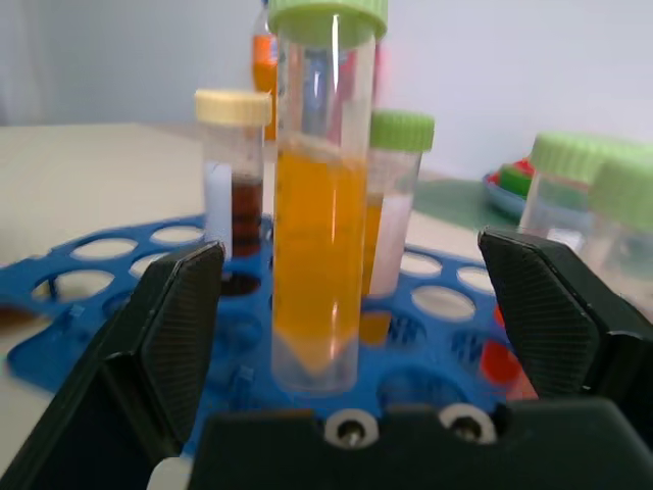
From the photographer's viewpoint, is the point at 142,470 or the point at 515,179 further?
the point at 515,179

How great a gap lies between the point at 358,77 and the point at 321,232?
0.042 m

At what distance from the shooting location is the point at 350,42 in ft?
0.329

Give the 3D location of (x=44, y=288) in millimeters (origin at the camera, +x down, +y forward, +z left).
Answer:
(17, 166, 116)

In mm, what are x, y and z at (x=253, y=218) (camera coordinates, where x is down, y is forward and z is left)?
(-13, 190, 32)

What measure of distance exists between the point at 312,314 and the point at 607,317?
0.239 feet

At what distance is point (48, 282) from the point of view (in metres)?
0.165

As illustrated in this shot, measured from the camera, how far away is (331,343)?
119mm

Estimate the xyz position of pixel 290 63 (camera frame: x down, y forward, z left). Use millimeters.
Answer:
(-47, 104, 8)

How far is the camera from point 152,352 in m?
0.062

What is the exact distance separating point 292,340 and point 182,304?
0.173ft

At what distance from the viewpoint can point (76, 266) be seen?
0.171 m

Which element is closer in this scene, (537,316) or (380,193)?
(537,316)

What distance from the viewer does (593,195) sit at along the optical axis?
12.3 cm

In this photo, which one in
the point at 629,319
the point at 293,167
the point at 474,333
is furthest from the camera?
the point at 474,333

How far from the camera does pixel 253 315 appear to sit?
15.4cm

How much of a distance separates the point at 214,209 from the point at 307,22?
0.105m

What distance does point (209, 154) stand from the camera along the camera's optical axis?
17.6cm

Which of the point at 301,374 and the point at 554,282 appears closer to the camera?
the point at 554,282

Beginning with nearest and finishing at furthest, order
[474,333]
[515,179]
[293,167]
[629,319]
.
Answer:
[629,319] → [293,167] → [474,333] → [515,179]

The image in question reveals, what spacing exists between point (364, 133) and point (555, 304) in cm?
6.5

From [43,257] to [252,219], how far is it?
0.300ft

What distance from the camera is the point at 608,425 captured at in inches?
1.91
